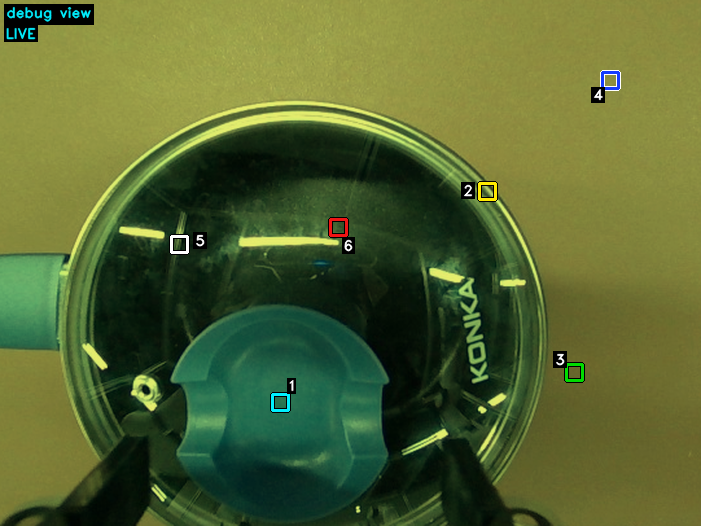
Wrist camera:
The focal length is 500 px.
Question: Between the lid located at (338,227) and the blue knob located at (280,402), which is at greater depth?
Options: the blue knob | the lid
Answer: the lid

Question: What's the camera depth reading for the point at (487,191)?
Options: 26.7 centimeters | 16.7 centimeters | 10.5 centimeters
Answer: 16.7 centimeters

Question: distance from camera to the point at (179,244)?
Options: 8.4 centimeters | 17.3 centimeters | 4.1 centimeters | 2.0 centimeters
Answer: 17.3 centimeters

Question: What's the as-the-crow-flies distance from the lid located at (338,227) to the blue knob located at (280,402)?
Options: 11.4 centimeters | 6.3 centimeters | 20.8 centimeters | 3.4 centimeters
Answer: 6.3 centimeters

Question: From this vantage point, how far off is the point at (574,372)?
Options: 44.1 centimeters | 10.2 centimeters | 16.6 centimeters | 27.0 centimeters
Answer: 27.0 centimeters

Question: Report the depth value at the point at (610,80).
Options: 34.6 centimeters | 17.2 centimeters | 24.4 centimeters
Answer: 24.4 centimeters

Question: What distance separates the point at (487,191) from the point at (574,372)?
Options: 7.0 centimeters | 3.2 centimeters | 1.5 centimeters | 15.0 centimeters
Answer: 15.0 centimeters

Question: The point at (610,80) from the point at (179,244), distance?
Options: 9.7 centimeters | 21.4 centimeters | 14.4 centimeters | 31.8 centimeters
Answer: 21.4 centimeters

